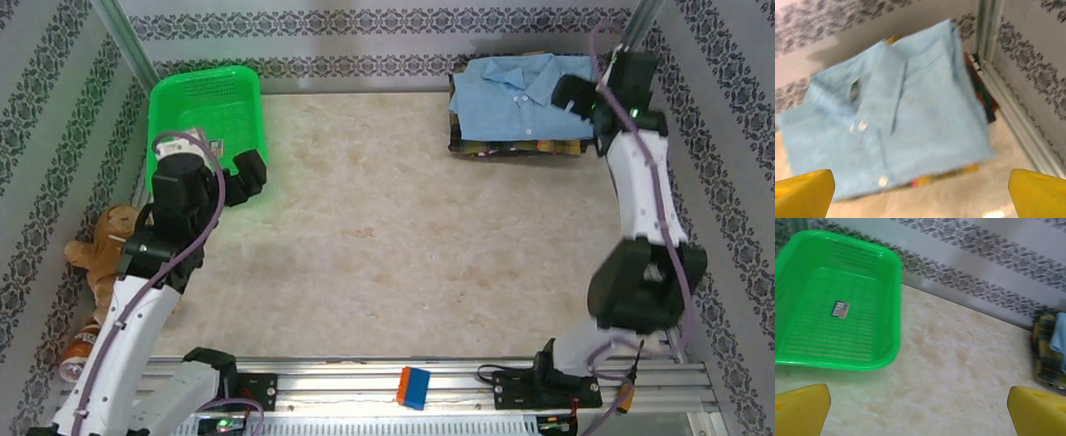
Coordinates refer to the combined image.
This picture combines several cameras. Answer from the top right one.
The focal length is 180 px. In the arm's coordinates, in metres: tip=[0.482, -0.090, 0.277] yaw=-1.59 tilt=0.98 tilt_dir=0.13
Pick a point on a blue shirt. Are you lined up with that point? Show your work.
Blue shirt: pixel (893, 118)
Where the gripper would land if it went straight down: (952, 200)
Gap right in the image ~ -0.058 m
Gap up in the image ~ 0.090 m
Image right, in the arm's axes = (cos(yaw), sin(yaw)) = (cos(-1.59), sin(-1.59)) = (-0.019, -1.000)
Image up, in the arm's axes = (-sin(yaw), cos(yaw)) = (1.000, -0.019)
Move = gap right * image right + gap up * image up = -0.058 * (-0.019, -1.000) + 0.090 * (1.000, -0.019) = (0.091, 0.056) m
Goal = tip + move = (0.482, -0.090) + (0.091, 0.056) = (0.573, -0.034) m
Length of the move = sqrt(0.091**2 + 0.056**2) = 0.107 m
Lined up (within 0.02 m)? 0.107 >= 0.02, so no
